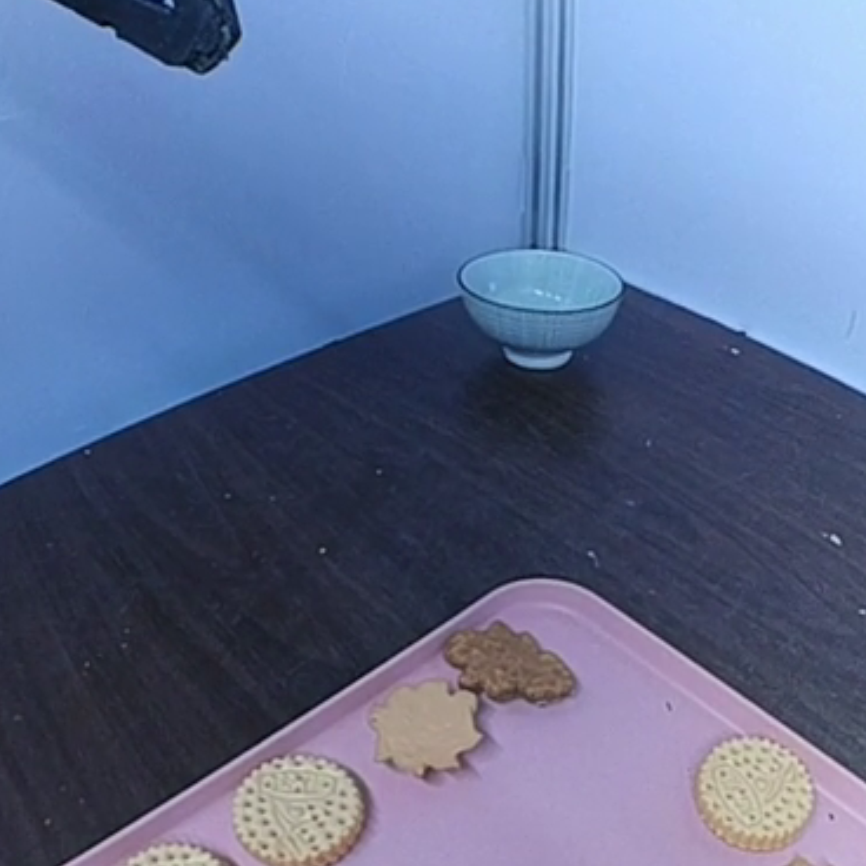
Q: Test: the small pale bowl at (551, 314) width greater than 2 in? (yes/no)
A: Yes.
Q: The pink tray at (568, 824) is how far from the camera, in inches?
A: 10.9
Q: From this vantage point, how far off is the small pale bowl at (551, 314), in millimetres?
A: 475
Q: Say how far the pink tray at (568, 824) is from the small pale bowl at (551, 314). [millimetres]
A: 313
